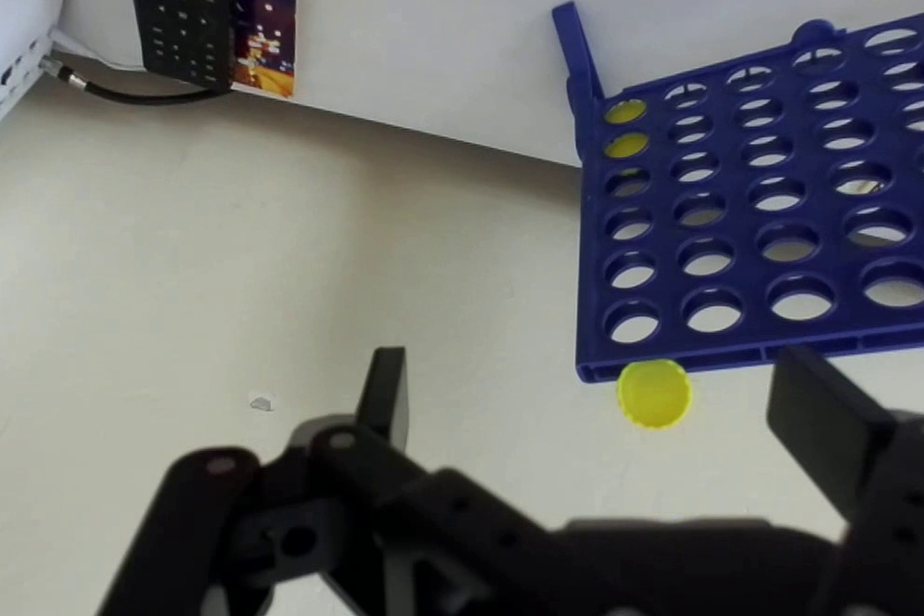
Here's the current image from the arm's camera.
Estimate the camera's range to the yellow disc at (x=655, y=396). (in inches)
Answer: ~11 in
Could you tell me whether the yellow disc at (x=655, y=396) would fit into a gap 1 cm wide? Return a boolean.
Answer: false
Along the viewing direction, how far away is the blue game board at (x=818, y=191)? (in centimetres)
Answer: ~31 cm
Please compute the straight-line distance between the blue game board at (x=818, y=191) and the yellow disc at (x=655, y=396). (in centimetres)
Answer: ~12 cm
